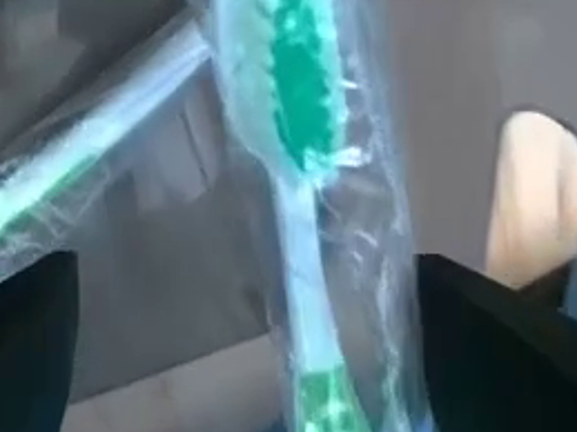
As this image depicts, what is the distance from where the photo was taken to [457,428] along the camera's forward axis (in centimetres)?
9.8

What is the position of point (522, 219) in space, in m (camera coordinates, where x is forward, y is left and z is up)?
(0.230, -0.069, 0.000)

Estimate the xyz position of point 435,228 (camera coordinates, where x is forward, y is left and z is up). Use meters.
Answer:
(0.211, -0.040, -0.003)

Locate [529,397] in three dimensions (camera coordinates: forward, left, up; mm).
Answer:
(82, -25, -19)

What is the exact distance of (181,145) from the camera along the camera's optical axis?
0.160m

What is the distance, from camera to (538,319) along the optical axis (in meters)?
0.088

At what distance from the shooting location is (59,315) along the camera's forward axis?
91 millimetres

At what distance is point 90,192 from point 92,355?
0.055 m

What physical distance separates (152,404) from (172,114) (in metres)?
0.088

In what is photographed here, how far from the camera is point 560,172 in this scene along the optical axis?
22.6 centimetres

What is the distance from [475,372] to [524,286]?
16.6 centimetres

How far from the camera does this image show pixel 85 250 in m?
0.163

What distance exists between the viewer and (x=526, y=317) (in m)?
0.088

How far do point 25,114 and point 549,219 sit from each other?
0.164m

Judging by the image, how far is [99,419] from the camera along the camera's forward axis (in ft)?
0.636

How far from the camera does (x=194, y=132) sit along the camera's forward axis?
0.160 meters
